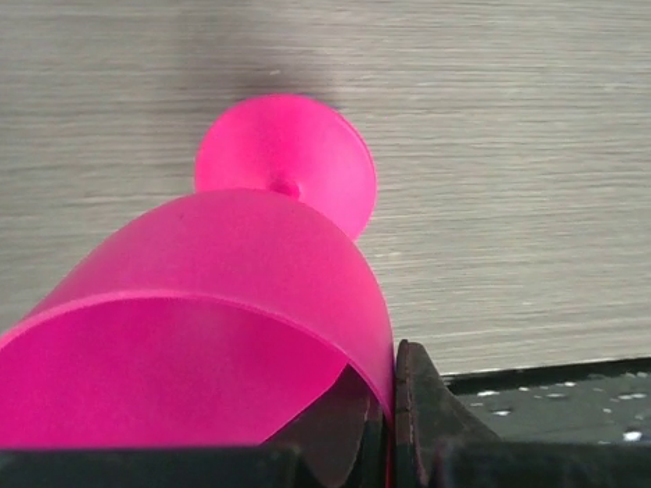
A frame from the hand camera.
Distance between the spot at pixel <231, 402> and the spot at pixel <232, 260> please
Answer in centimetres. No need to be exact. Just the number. 7
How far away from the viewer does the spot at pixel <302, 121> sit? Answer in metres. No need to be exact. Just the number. 0.24
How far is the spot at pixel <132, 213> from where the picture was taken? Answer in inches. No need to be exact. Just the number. 12
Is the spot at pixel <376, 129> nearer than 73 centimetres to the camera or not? Yes.
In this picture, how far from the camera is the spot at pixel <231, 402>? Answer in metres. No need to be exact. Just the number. 0.16
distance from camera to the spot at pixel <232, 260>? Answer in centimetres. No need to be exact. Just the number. 10
